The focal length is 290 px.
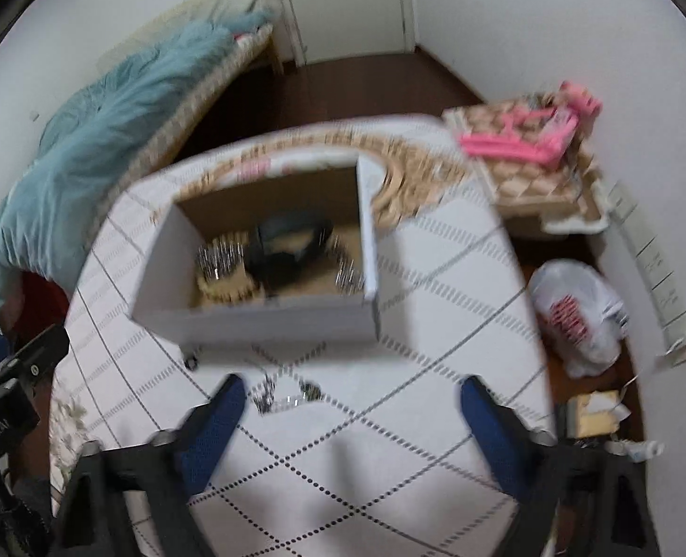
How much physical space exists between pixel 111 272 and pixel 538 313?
2.600 feet

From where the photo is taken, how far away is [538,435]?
60 millimetres

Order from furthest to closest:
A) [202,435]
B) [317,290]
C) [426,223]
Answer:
1. [426,223]
2. [317,290]
3. [202,435]

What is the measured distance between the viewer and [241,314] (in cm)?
16.2

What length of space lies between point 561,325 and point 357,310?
0.520 metres

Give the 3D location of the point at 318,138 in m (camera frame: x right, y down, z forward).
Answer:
(-0.033, -0.187, 0.355)

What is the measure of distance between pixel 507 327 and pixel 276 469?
0.199 m

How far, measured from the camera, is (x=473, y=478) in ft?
0.469

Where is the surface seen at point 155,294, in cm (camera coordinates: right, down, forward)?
(-15.3, 1.0, 20.1)

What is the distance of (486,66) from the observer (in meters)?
0.908

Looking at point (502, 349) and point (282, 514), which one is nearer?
point (282, 514)

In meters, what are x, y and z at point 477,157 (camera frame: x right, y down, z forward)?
(0.335, -0.312, 0.636)

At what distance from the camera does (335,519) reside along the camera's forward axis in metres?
0.143

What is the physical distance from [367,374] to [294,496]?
10.3 cm

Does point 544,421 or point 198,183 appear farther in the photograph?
point 198,183

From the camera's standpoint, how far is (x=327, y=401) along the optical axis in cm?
18.8

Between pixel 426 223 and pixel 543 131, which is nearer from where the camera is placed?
pixel 426 223

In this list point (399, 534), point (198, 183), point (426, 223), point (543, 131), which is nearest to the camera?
point (399, 534)

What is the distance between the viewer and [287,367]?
0.674ft

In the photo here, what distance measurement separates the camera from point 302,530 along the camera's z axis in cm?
14.0

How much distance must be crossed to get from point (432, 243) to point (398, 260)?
3.5 centimetres

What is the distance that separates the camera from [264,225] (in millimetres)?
213

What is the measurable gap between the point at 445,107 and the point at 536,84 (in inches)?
23.43
